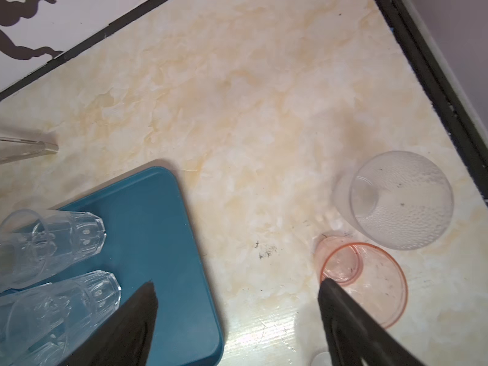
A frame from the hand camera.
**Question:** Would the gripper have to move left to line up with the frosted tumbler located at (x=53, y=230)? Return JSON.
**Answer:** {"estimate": true}

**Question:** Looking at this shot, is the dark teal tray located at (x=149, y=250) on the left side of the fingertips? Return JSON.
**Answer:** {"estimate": true}

